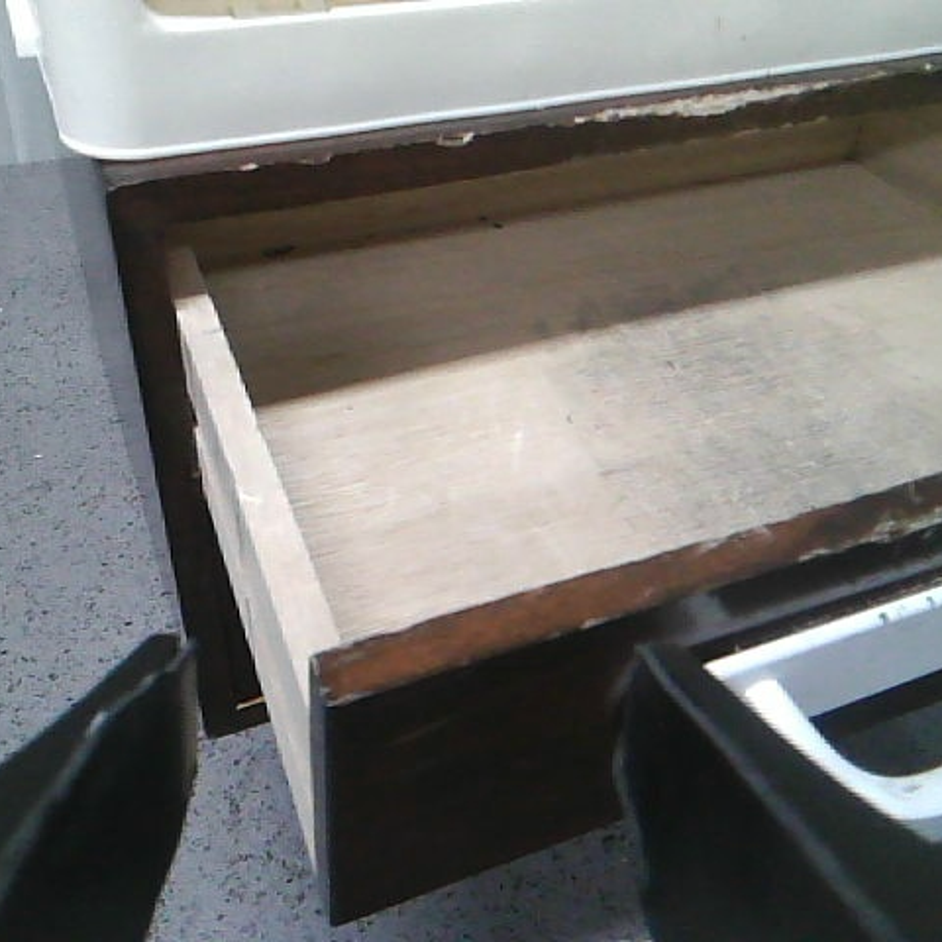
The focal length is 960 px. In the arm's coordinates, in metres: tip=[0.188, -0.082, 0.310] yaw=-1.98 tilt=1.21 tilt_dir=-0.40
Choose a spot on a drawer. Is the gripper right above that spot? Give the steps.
Drawer: at (515, 413)
Spot straight below the gripper: below the picture
Gap right in the picture: about 0.032 m
Gap up in the picture: about 0.160 m
Picture right, in the arm's axes = (cos(yaw), sin(yaw)) = (cos(-1.98), sin(-1.98)) = (-0.398, -0.917)
Picture up, in the arm's axes = (-sin(yaw), cos(yaw)) = (0.917, -0.398)
Move = gap right * picture right + gap up * picture up = 0.032 * (-0.398, -0.917) + 0.160 * (0.917, -0.398) = (0.134, -0.093) m
New position = tip + move = (0.188, -0.082) + (0.134, -0.093) = (0.322, -0.175) m
Length of the move = sqrt(0.134^2 + (-0.093)^2) = 0.163 m
Lined up (within 0.02 m)? 0.163 >= 0.02, so no
